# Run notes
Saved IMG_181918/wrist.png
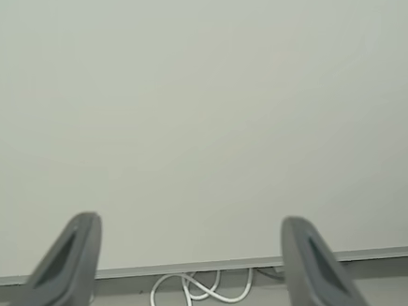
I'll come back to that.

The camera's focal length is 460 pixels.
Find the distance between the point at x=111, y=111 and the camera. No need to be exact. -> About 72 centimeters
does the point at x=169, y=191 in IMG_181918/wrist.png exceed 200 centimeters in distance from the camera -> No
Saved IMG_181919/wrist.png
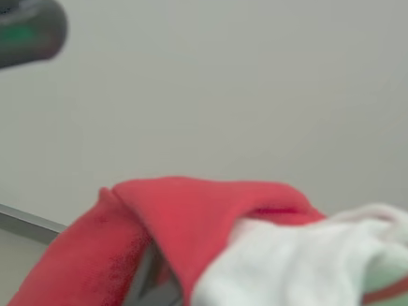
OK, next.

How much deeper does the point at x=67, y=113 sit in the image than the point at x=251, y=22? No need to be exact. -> About 15 centimeters
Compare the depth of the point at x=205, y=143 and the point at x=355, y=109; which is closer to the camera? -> The point at x=355, y=109
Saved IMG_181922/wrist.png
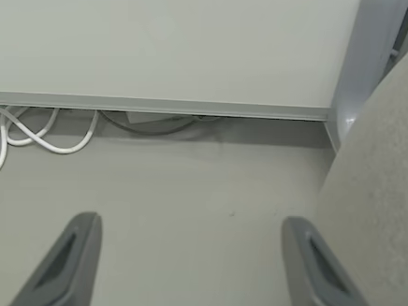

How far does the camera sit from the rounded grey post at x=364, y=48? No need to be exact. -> About 55 centimeters
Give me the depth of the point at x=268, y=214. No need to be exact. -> About 57 centimeters
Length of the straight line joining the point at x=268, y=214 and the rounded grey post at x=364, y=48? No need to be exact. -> About 22 centimeters
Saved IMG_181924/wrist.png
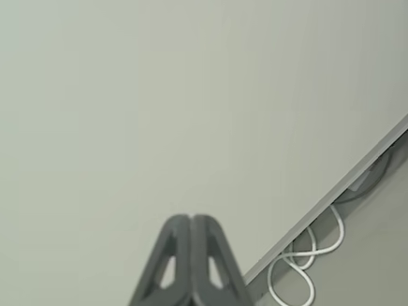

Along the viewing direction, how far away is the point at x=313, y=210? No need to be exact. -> About 79 centimeters
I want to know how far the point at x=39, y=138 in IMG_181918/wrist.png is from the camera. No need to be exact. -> About 75 centimeters
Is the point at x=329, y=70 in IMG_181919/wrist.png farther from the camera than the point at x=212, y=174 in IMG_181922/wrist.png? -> No
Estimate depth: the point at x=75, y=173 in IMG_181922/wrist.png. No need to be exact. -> About 60 centimeters
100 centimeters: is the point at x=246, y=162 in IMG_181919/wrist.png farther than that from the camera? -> No
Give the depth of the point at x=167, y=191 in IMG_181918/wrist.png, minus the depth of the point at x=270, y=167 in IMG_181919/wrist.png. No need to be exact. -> 16 centimeters
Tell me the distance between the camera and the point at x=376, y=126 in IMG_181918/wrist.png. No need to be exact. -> About 68 centimeters
